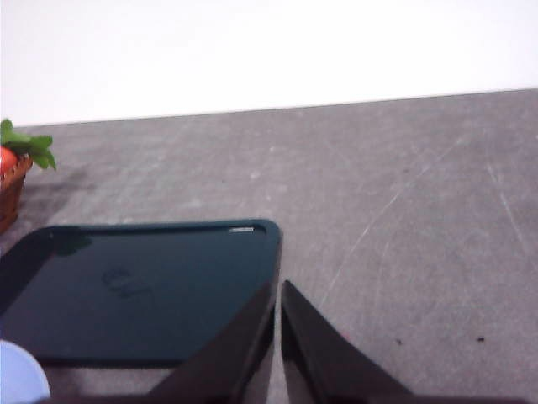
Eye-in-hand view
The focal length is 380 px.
Q1. does the plate at (18, 374) fall within 30 cm of gripper tips
(Y/N)
A1. Y

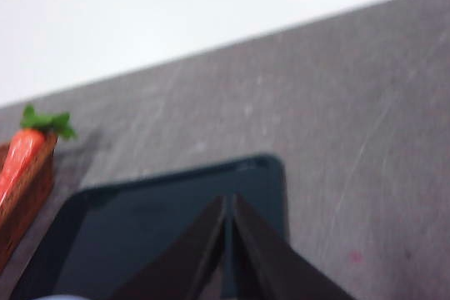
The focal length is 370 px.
Q2. does the black tray at (162, 225) fall within 20 cm of gripper tips
(Y/N)
A2. N

